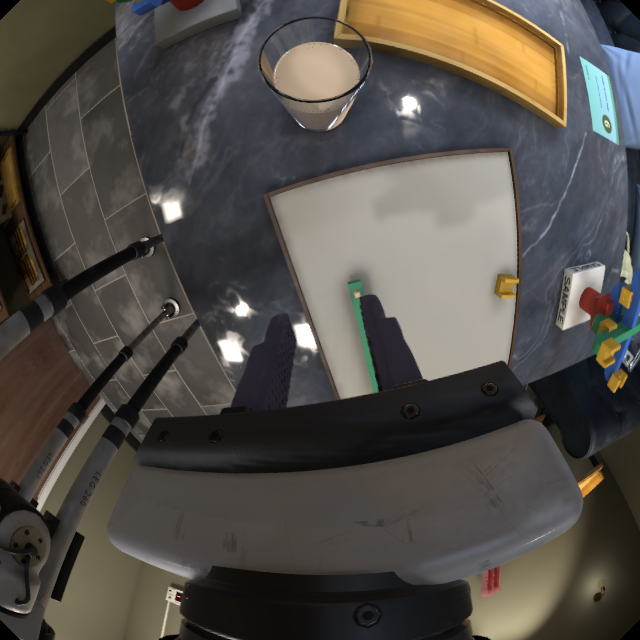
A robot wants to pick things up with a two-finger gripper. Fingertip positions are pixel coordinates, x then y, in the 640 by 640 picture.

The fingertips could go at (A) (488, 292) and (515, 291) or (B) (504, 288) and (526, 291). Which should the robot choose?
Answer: A

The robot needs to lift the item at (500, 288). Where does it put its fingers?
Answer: [[491, 284], [515, 285]]

